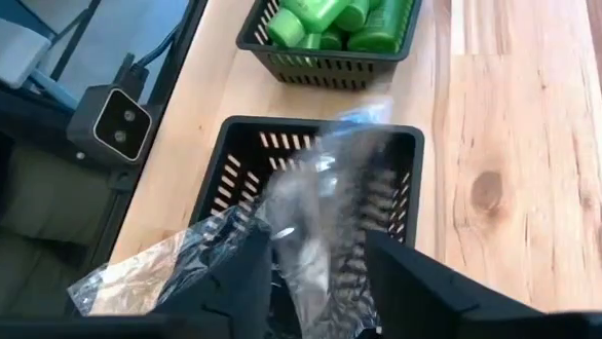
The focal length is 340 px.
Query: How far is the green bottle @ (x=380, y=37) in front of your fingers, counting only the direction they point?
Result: It's 15.0 cm.
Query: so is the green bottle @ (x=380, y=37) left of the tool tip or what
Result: no
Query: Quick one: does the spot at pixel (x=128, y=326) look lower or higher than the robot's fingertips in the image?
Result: The spot at pixel (x=128, y=326) is lower in the image.
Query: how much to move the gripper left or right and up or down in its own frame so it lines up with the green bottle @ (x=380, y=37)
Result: The gripper should go 4.9 cm to the right and 7.0 cm up.
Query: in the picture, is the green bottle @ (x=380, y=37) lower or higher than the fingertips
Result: In the picture, the green bottle @ (x=380, y=37) appears higher than the fingertips.
